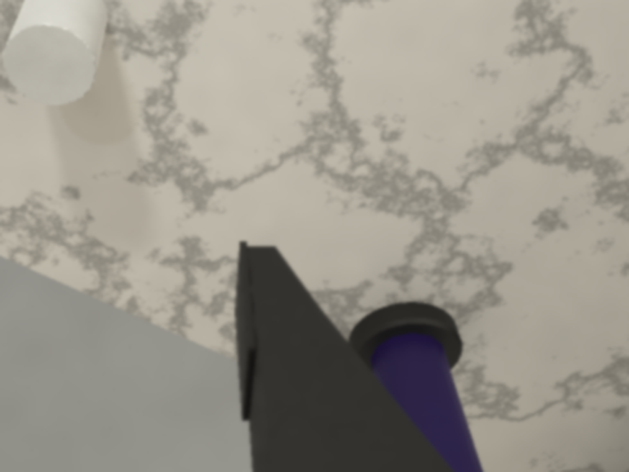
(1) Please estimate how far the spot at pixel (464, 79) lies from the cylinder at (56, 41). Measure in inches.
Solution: about 10.0 in
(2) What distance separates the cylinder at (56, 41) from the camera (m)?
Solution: about 0.363 m
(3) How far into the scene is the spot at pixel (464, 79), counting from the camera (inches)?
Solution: about 19.1 in
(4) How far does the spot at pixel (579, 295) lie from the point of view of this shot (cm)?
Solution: about 63.4 cm
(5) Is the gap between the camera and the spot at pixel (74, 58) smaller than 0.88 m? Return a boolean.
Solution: true
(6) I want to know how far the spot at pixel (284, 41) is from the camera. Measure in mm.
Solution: about 449 mm
